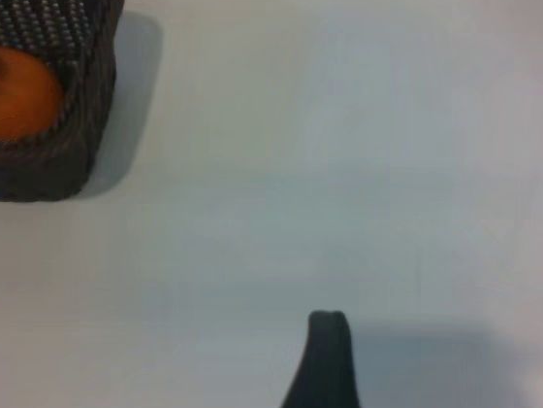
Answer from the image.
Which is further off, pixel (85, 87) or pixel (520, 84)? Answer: pixel (520, 84)
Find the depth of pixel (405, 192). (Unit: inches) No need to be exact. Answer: ~14 inches
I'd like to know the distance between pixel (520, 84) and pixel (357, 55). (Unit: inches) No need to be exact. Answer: ~5 inches
